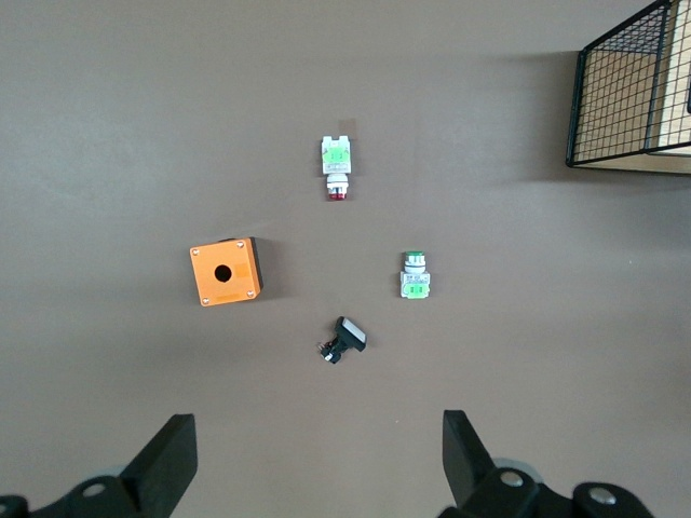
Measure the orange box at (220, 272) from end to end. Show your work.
Physical span: about 7.9 cm
Edge pixels: (195, 277), (258, 266)
Apparent span = sqrt((258 - 195)^2 + (277 - 266)^2) = 64 px
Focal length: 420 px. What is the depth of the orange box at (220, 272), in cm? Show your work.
Distance = focal length * physical span / apparent span = 420 * 7.9 / 64 = 51.8 cm
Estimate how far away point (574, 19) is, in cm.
56.1
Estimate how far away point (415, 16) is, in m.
0.552
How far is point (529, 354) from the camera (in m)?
0.626
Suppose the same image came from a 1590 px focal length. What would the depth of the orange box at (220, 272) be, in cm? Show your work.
Distance = focal length * physical span / apparent span = 1590 * 7.9 / 64 = 196.3 cm
